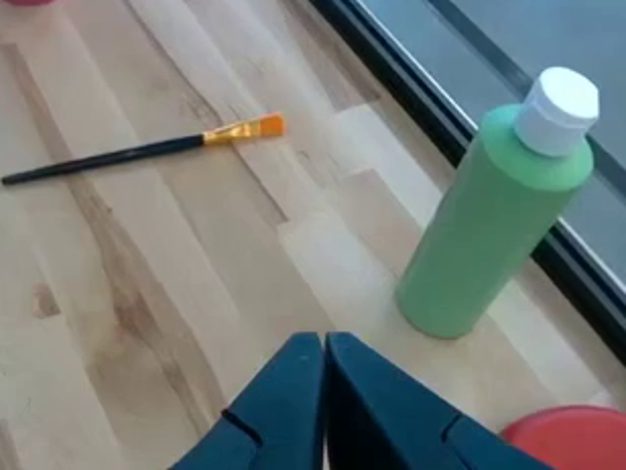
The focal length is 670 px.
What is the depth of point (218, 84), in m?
0.470
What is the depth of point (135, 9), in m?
0.505
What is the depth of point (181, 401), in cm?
33.7
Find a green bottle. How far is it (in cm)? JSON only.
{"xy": [527, 163], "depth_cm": 26.8}
